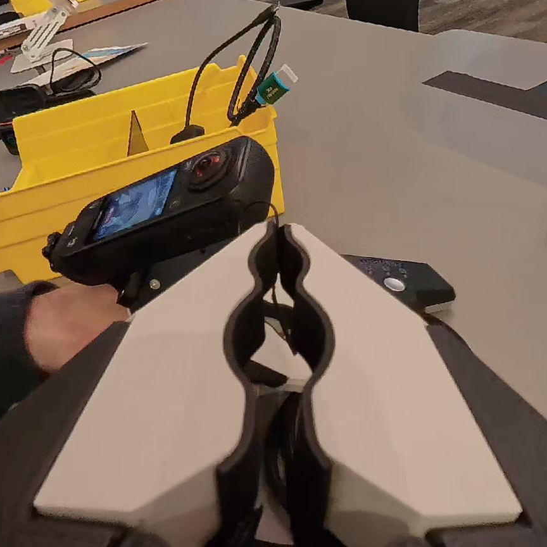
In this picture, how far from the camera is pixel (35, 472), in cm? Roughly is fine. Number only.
7
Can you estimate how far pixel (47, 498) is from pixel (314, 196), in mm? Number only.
470
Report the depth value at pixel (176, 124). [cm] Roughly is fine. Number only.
62
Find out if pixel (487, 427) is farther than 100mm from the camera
No.
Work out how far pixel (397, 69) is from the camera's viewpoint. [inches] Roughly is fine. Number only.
30
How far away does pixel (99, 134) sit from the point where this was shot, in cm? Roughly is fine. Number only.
61
